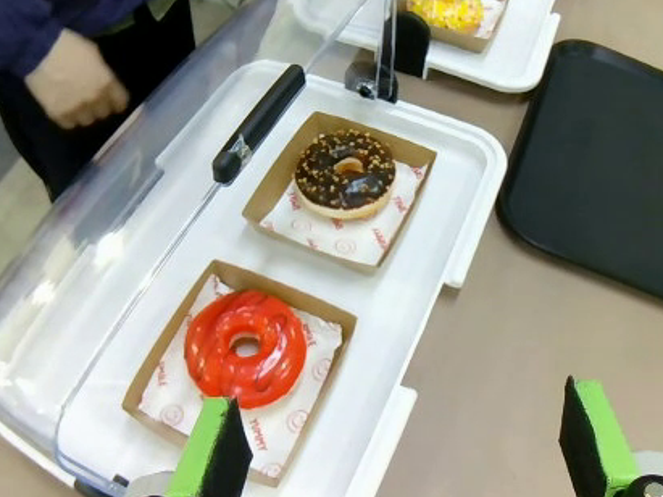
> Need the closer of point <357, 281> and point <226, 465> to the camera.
Point <226, 465>.
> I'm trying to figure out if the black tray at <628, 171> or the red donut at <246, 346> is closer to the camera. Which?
The red donut.
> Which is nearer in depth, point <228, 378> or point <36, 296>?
Point <36, 296>.
